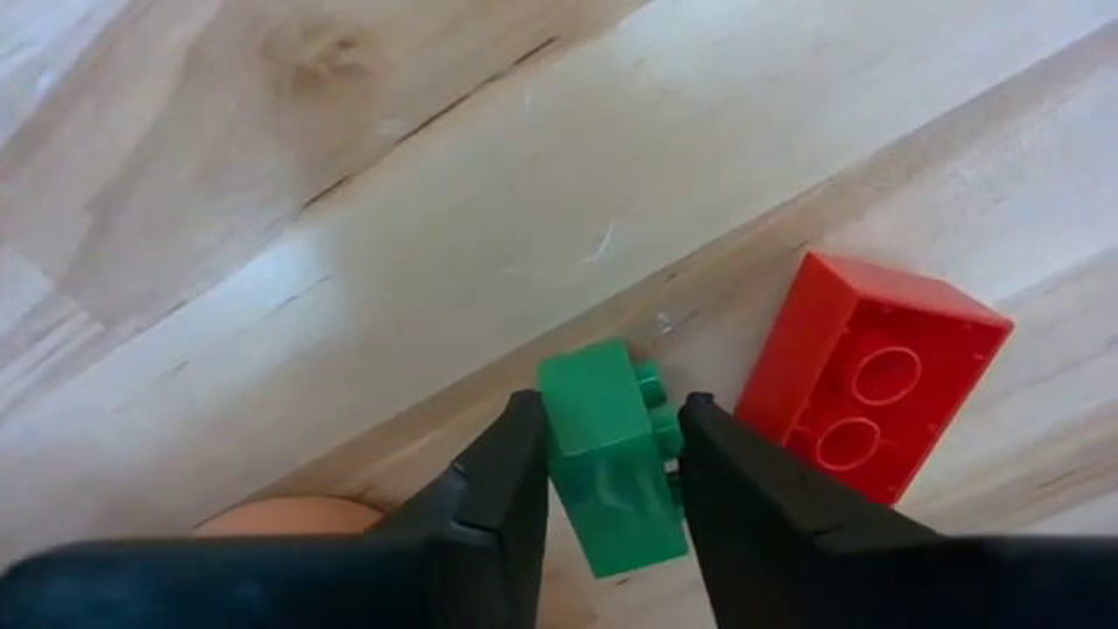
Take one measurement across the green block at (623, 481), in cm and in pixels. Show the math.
Physical size ~ 4.3 cm
Edges: (585, 348), (647, 565)
Size in the image = sqrt((647 - 585)**2 + (565 - 348)**2) = 226 px
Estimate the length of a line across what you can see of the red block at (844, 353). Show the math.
Physical size ~ 3.6 cm
Edges: (779, 315), (953, 417)
Size in the image = sqrt((953 - 779)**2 + (417 - 315)**2) = 202 px
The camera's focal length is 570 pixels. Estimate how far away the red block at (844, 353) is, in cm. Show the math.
Depth = focal length * physical size / size in the image = 570 * 3.6 / 202 = 10.2 cm
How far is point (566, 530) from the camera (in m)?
0.146
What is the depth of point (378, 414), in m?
0.125
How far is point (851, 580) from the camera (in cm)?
5.0
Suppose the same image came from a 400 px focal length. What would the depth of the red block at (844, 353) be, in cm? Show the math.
Depth = focal length * physical size / size in the image = 400 * 3.6 / 202 = 7.1 cm
